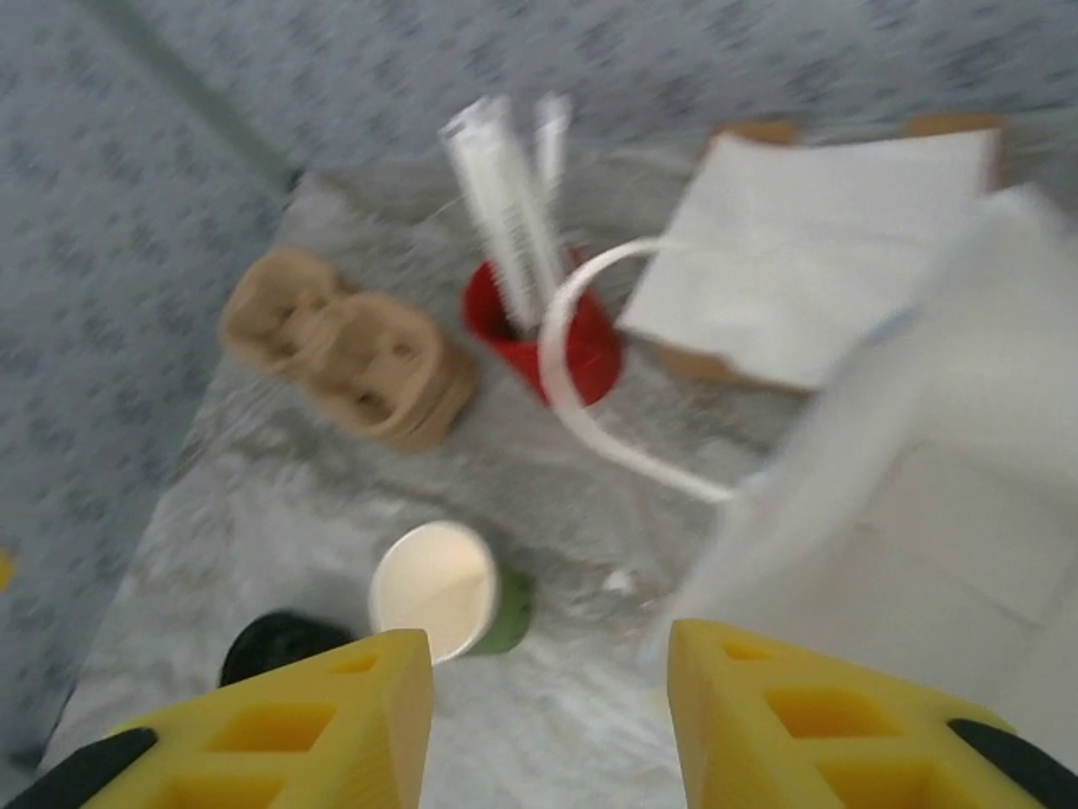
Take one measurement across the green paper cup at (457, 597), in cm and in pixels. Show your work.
Physical size ≈ 11.6 cm
Endpoints: (382, 557), (524, 634)
Size in the image = √((524 − 382)² + (634 − 557)²) = 162 px
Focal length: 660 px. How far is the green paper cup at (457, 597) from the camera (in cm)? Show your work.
Distance = focal length × physical size / size in the image = 660 × 11.6 / 162 = 47.3 cm
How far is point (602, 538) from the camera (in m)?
0.505
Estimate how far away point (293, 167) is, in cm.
87.1
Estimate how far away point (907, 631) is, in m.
0.407
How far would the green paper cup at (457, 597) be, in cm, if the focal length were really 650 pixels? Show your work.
Distance = focal length × physical size / size in the image = 650 × 11.6 / 162 = 46.5 cm
